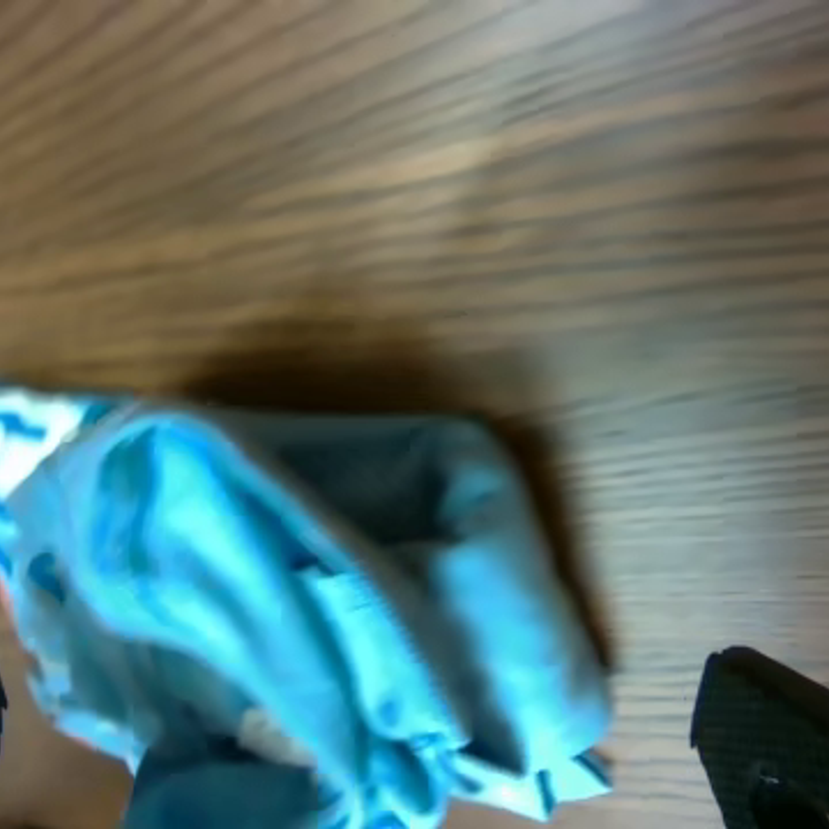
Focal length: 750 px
[request] The blue cloth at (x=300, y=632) within 200 millimetres of the fingers' ends?
Options: Yes | No
[reply] Yes
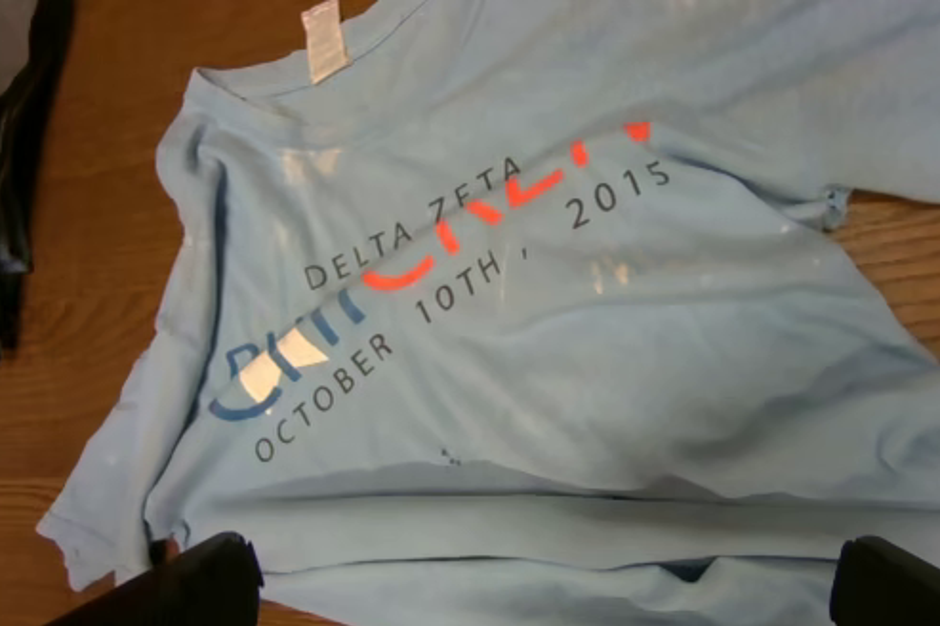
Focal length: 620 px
[request] The blue cloth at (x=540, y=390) within 400 millimetres of the fingers' ends?
Options: Yes | No
[reply] Yes
